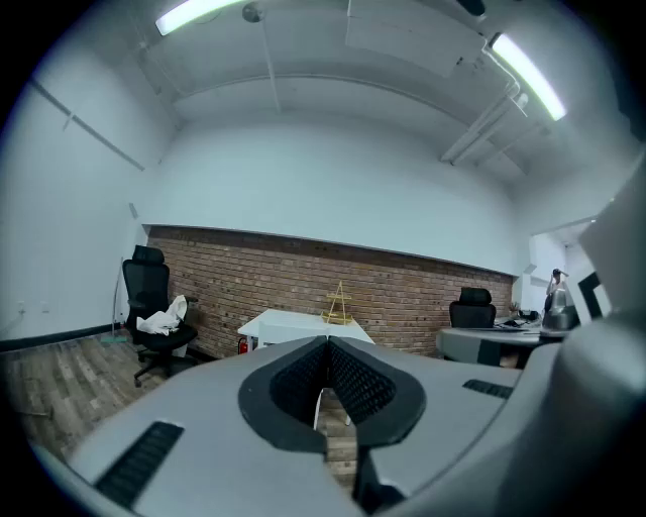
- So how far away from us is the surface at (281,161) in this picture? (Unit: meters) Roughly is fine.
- approx. 1.3 metres
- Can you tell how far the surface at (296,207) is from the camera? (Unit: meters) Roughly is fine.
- approx. 1.3 metres
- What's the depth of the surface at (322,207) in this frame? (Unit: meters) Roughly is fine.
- approx. 1.3 metres
